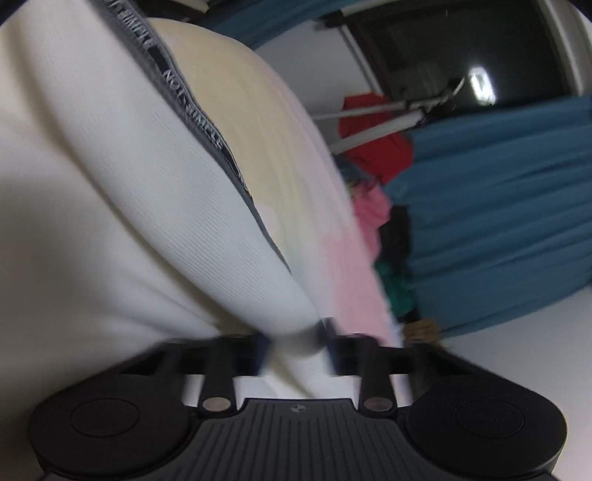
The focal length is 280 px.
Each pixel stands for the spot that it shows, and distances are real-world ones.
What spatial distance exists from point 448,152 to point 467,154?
11.6cm

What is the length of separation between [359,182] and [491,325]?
1.689 metres

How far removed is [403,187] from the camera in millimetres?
1459

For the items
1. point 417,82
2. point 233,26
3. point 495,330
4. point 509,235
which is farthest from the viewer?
point 495,330

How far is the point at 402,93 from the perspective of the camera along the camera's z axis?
50.88 inches

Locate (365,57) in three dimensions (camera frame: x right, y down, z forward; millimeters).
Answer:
(355, -1074, 1191)

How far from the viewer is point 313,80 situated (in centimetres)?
129.2

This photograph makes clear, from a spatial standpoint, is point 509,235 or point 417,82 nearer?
point 417,82

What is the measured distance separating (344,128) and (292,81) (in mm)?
506

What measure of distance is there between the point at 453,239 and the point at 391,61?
116.8cm

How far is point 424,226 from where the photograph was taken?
1.609m

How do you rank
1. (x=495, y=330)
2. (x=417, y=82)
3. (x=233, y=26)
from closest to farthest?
1. (x=233, y=26)
2. (x=417, y=82)
3. (x=495, y=330)

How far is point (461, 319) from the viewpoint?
1948 millimetres

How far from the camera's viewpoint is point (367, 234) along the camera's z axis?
4.190 ft

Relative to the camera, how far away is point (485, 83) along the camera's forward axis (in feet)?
3.650

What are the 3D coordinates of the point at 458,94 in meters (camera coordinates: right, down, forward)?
(0.914, -0.932, 1.208)

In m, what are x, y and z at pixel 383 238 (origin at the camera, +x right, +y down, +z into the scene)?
(0.427, -0.094, 1.374)

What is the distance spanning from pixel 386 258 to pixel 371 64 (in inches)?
42.38

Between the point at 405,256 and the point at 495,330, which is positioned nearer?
the point at 405,256

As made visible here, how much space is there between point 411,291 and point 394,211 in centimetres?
45.4

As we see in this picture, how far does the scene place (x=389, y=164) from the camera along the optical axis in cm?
112.6

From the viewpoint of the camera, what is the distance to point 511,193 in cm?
131.6

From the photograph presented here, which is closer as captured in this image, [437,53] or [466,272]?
[437,53]
